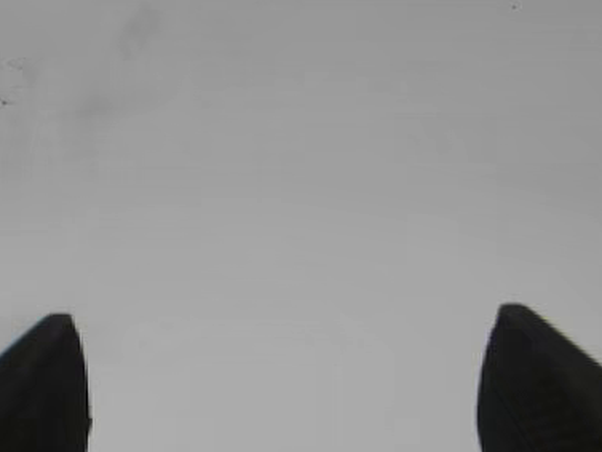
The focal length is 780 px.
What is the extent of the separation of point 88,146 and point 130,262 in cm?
8.6

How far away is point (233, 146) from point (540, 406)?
1.177 ft

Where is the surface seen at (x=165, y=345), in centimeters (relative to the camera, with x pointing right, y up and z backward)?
(-6.4, -5.6, -37.0)

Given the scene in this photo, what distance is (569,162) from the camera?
43.9 cm

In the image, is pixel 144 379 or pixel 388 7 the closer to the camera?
pixel 144 379

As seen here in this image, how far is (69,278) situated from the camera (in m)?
0.39

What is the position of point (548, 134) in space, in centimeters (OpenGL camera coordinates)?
(14.2, 5.2, -45.1)

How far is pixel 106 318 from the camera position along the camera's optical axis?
378mm

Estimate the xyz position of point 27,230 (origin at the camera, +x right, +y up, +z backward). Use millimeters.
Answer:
(-142, -2, -408)

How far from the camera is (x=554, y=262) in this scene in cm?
39.9

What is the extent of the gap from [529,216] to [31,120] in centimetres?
28.6

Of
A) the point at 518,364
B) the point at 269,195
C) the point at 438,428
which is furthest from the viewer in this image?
the point at 269,195

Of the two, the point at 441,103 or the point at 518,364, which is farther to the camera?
the point at 441,103

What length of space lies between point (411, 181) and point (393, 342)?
10.0 cm

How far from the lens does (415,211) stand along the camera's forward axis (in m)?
0.42

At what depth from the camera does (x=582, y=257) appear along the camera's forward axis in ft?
1.32

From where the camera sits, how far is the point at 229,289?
15.29 inches

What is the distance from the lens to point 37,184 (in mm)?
427

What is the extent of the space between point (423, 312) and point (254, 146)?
0.452ft

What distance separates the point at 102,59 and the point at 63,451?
1.348 ft

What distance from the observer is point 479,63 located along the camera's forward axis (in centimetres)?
48.5

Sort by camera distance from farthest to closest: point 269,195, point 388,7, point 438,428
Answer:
1. point 388,7
2. point 269,195
3. point 438,428

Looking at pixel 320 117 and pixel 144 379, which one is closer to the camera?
pixel 144 379
